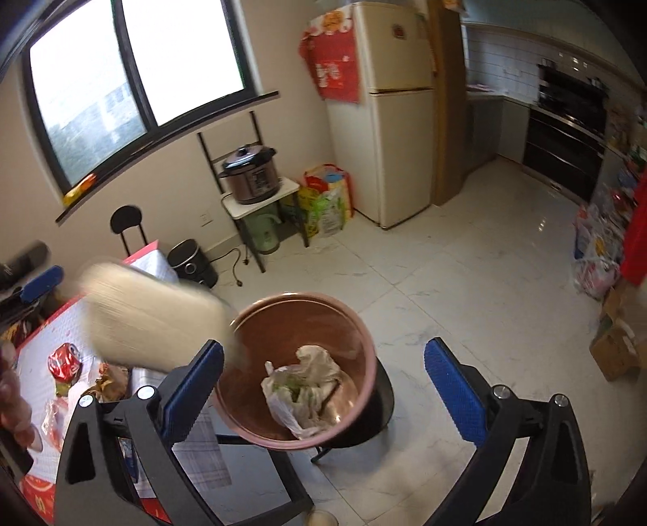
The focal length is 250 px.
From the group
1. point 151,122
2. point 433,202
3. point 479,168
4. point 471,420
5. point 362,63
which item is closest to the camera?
point 471,420

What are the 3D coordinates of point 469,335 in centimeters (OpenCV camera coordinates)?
(68.7, 30.9, 98.4)

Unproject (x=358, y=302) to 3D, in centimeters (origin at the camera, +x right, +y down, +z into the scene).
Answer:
(18.2, 16.5, 123.5)

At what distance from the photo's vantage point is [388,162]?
1232 mm

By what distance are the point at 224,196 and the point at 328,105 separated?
0.87 m

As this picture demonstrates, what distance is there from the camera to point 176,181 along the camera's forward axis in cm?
123.1

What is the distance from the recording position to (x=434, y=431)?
73.9 centimetres

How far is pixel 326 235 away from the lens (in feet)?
5.33

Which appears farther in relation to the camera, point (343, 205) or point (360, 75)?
point (343, 205)

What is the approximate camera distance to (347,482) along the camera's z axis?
665 mm

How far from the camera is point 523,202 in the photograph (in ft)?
5.11

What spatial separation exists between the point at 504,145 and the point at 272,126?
7.896 feet

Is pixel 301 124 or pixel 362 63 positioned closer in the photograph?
pixel 362 63

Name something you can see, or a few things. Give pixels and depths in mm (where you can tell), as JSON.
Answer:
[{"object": "crushed red can", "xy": [65, 362]}, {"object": "fridge", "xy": [388, 113], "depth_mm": 1040}, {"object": "cooker", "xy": [253, 174], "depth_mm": 1102}, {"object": "plastic bag", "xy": [307, 393]}, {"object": "table", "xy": [53, 336]}, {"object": "white bowl", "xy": [154, 320]}]

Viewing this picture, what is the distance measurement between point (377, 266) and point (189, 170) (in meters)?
1.24

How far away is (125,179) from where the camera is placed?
1.01 m

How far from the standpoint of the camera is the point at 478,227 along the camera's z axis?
1.45m

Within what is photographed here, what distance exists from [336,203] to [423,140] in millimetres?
676
